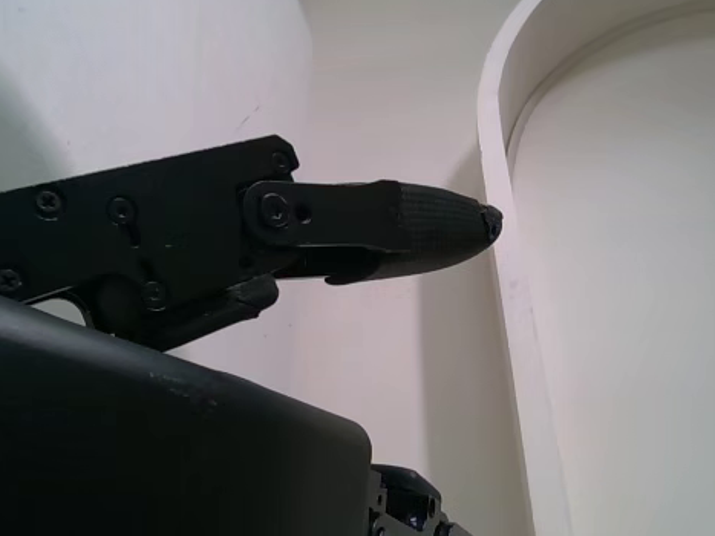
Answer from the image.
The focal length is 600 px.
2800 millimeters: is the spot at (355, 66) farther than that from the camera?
no
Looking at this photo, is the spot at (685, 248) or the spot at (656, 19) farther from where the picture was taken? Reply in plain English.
The spot at (656, 19) is farther.
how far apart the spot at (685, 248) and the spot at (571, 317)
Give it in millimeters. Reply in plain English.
194 millimeters
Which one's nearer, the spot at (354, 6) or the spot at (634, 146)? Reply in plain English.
The spot at (634, 146) is nearer.
